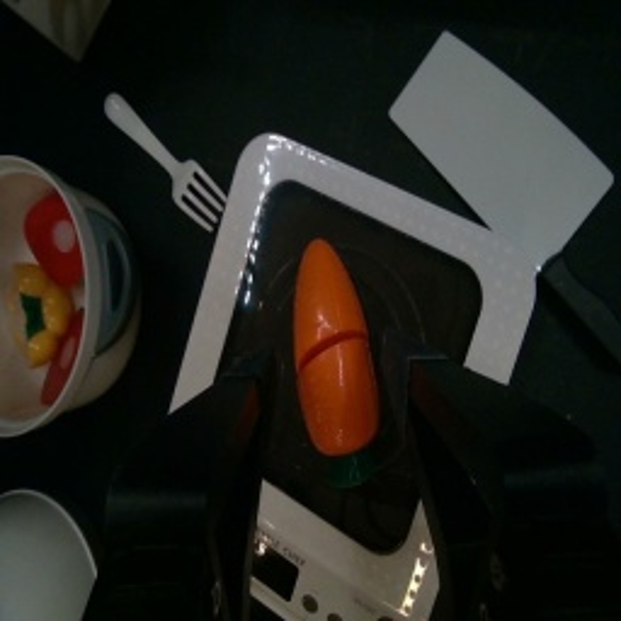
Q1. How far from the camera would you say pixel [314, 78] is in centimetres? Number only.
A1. 21.1

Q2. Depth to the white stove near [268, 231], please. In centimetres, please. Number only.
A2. 19.6

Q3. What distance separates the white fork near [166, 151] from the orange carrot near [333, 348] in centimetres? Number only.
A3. 14.5

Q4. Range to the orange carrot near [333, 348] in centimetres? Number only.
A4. 15.2

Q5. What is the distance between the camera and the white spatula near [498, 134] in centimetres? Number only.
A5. 19.3

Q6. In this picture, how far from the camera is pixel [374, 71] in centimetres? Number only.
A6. 20.5

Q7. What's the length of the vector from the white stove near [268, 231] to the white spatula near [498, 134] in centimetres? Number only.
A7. 12.3

